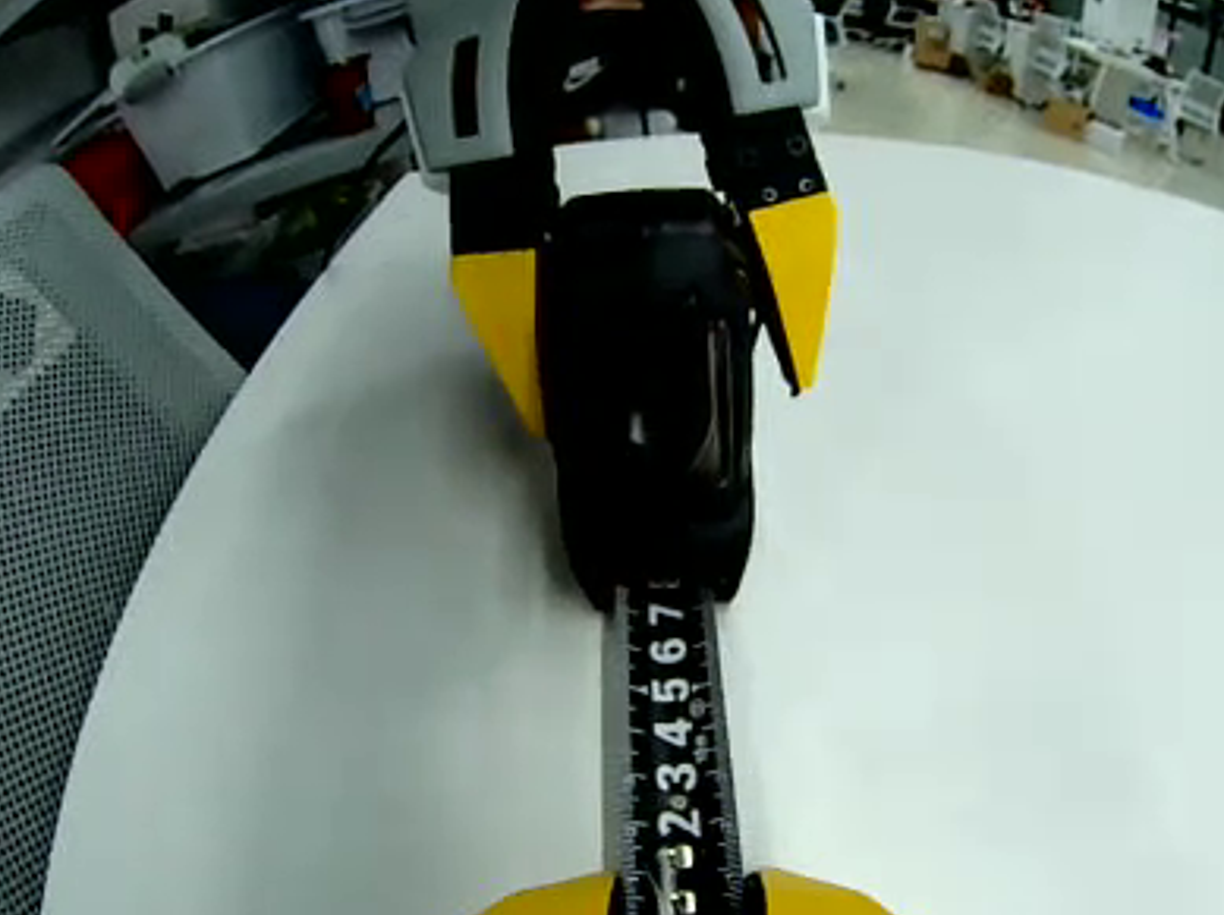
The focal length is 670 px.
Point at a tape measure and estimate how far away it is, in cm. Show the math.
Position in the image: (674, 781)
Endpoints: (615, 768), (727, 756)
Size in the image = sqrt((727 - 615)**2 + (768 - 756)**2) = 113 px
Real size ~ 2.3 cm
Depth = focal length * real size / size in the image = 670 * 2.3 / 113 = 13.6 cm
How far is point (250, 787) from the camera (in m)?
0.133
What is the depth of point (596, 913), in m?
0.086
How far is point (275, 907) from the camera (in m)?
0.115
